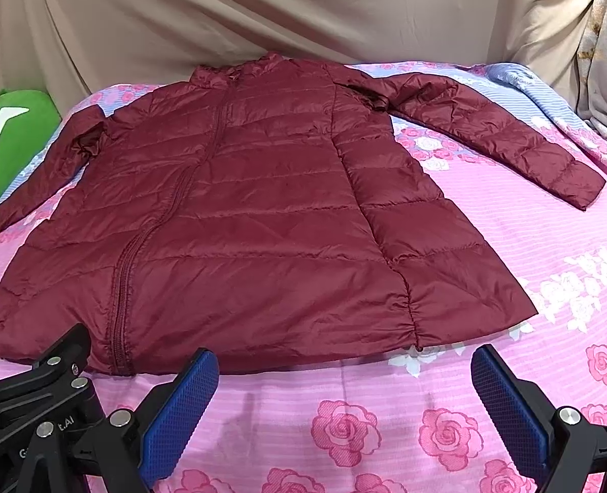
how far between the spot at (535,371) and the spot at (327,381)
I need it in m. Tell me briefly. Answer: roughly 0.141 m
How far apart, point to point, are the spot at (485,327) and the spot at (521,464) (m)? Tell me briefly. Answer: Estimated: 0.126 m.
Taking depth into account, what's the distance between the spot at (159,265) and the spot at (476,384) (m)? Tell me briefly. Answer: 0.200 m
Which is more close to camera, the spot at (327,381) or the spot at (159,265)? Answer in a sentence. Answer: The spot at (327,381) is closest.
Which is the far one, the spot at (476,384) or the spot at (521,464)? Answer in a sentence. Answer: That's the spot at (476,384).
